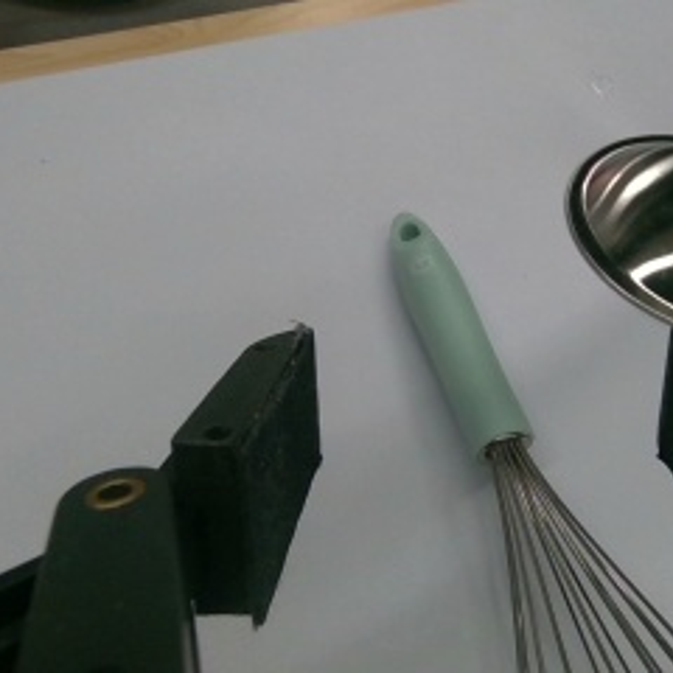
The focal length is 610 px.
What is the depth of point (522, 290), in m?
0.27
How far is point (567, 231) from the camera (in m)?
0.30
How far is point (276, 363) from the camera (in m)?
0.09
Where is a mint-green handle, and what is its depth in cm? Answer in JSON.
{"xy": [436, 298], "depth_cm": 23.7}
